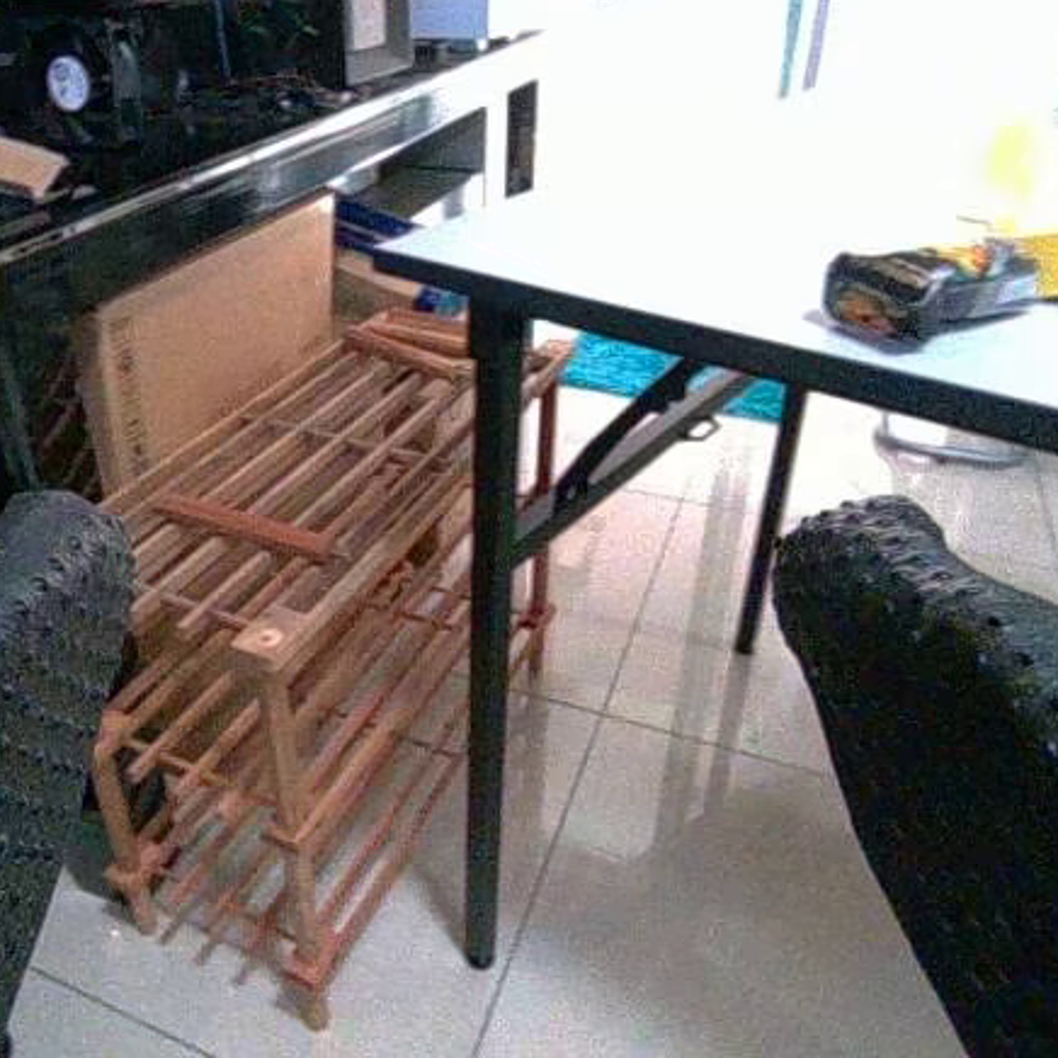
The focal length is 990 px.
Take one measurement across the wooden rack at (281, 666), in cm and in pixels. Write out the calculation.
True size ≈ 57.1 cm
Edges: (269, 955), (295, 373)
Size in pixels = √((295 − 269)² + (955 − 373)²) = 583 px
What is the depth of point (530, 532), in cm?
74.1
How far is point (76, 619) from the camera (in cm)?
8.5
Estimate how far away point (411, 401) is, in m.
0.973
